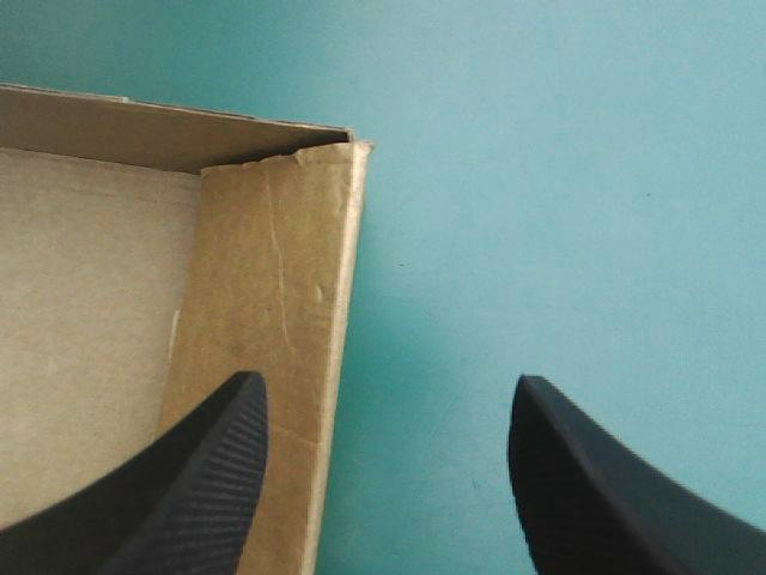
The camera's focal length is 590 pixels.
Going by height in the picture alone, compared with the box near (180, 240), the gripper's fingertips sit lower.
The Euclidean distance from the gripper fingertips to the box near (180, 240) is 17.7 centimetres.
